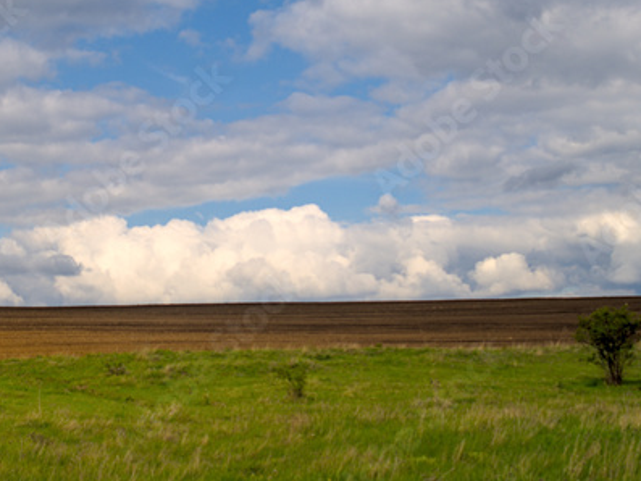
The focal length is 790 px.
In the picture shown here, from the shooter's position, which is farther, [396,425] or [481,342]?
[481,342]

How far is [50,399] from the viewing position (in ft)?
101

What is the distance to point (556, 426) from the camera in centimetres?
1594

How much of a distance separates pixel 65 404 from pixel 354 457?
18643 millimetres

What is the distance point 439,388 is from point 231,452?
22.5m

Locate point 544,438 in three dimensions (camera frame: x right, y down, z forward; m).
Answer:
(3.96, 3.48, 14.78)

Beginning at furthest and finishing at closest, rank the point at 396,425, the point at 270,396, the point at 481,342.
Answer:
the point at 481,342 → the point at 270,396 → the point at 396,425

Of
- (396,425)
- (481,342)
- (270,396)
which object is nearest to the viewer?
(396,425)

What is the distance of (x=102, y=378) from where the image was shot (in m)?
43.2

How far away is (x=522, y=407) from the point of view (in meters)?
19.8

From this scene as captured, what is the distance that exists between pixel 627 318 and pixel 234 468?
29824 millimetres

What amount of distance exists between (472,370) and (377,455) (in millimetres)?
32810

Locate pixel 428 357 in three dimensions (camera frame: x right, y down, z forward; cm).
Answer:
(702, 759, 5380)

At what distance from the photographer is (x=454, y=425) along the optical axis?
1606 centimetres

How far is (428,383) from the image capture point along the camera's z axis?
3976 cm

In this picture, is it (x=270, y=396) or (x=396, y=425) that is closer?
(x=396, y=425)

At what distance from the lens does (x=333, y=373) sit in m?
44.5

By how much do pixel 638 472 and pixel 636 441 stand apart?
2.40 metres

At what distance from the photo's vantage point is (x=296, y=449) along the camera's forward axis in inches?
582

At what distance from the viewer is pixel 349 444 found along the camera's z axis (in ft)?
49.2

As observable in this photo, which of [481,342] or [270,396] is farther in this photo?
[481,342]

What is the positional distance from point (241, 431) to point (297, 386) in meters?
15.9

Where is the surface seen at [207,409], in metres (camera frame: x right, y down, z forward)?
(-3.67, 5.34, 25.92)
